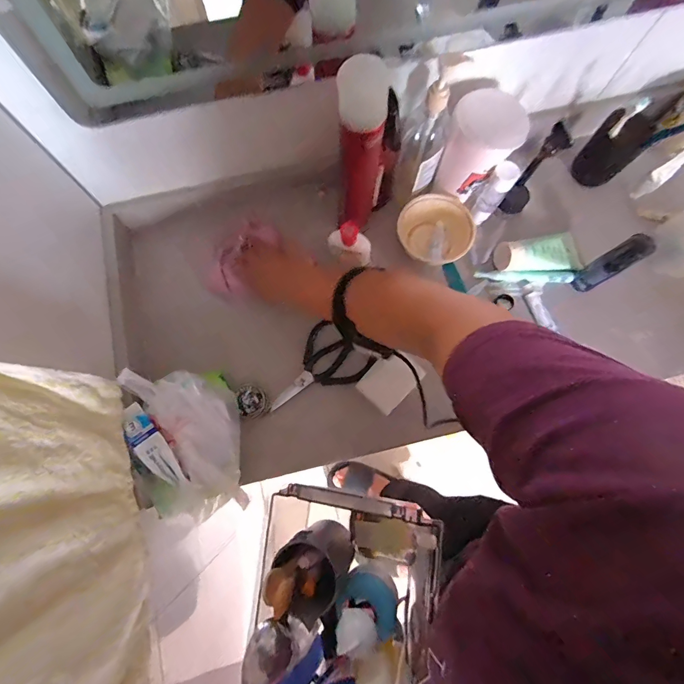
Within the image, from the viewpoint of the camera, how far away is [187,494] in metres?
0.45

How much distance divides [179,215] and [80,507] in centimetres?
43.1

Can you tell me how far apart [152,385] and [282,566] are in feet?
0.84

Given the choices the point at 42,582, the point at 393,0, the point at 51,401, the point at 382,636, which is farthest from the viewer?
the point at 393,0

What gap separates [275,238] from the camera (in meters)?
0.60

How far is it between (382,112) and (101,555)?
510 millimetres

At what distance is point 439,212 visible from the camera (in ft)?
1.99

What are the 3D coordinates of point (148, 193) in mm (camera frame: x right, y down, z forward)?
(-300, -228, 575)

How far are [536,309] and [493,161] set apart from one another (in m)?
0.23

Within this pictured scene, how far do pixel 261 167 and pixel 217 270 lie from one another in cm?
18.0

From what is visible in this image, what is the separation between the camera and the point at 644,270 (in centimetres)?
74.6

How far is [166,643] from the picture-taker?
0.57 metres

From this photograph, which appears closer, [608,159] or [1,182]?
[1,182]

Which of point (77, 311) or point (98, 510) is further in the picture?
point (77, 311)

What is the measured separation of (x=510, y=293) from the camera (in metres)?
0.61

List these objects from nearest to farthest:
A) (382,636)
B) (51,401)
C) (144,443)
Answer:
(51,401)
(382,636)
(144,443)

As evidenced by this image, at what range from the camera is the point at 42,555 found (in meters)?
0.28

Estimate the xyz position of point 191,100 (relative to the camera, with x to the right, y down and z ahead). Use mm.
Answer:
(-183, -291, 452)

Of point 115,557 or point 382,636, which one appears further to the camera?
point 382,636

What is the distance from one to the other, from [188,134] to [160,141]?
4.2cm

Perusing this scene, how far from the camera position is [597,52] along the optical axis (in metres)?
0.53

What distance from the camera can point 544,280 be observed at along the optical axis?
60.8 centimetres

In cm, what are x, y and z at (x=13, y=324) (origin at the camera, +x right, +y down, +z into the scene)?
(-38.2, -2.1, 42.7)
